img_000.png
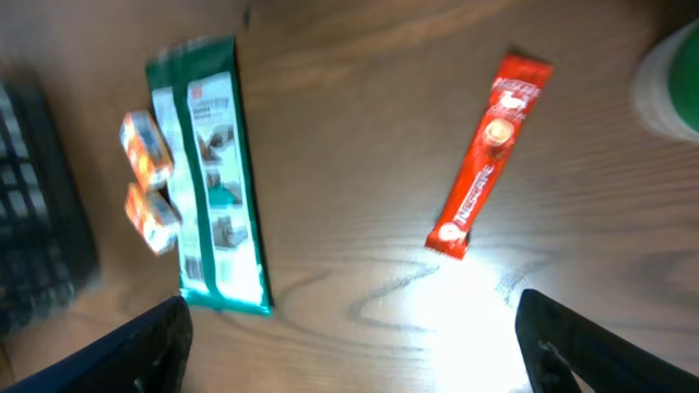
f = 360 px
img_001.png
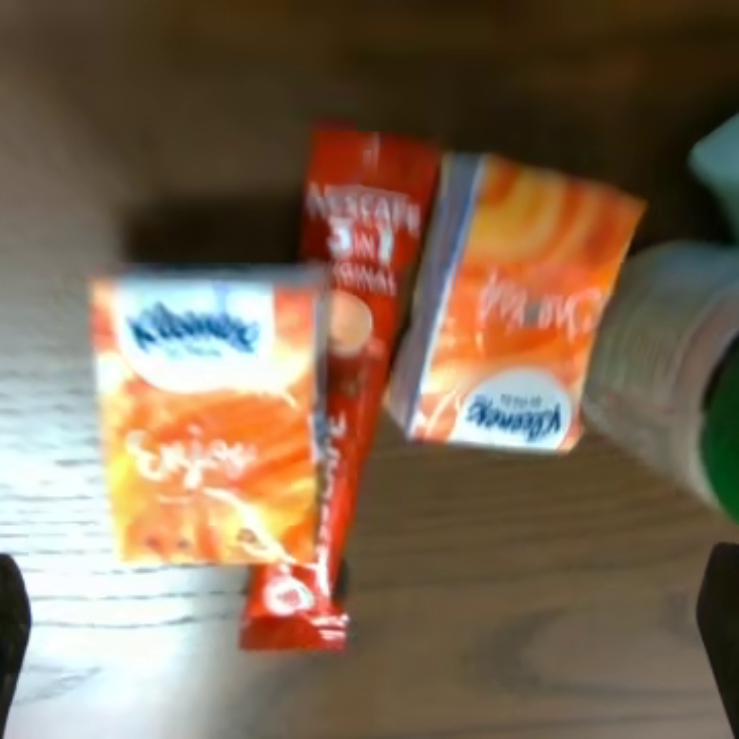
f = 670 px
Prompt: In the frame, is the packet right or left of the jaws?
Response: Right

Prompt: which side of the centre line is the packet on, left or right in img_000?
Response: Right

